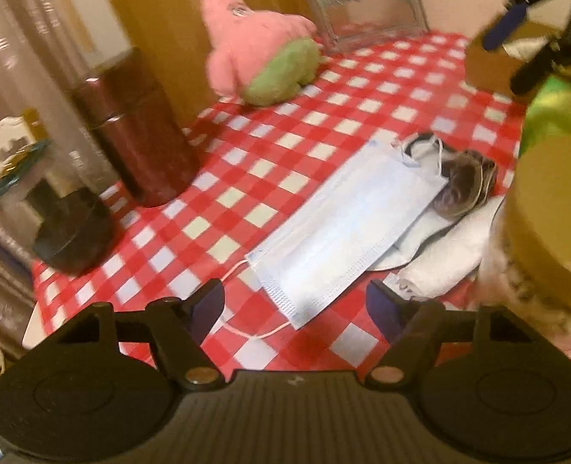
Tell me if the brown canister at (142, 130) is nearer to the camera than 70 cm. Yes
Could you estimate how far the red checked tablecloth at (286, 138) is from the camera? 39.2 cm
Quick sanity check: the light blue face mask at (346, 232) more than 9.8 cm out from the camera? Yes
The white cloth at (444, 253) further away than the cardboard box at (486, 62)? No
